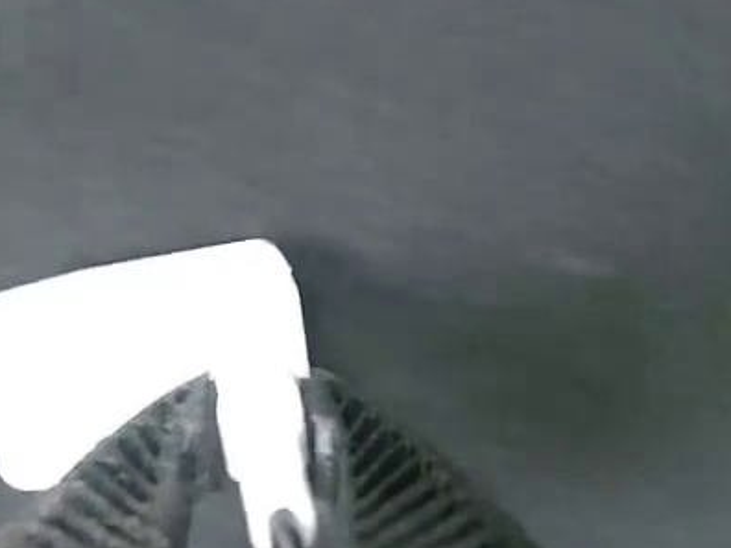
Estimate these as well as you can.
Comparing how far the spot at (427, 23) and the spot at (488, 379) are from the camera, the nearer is the spot at (427, 23).
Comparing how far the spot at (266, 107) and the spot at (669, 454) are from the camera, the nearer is the spot at (266, 107).
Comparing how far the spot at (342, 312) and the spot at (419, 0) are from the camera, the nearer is the spot at (419, 0).
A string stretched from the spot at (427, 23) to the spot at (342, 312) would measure 5.3 cm.
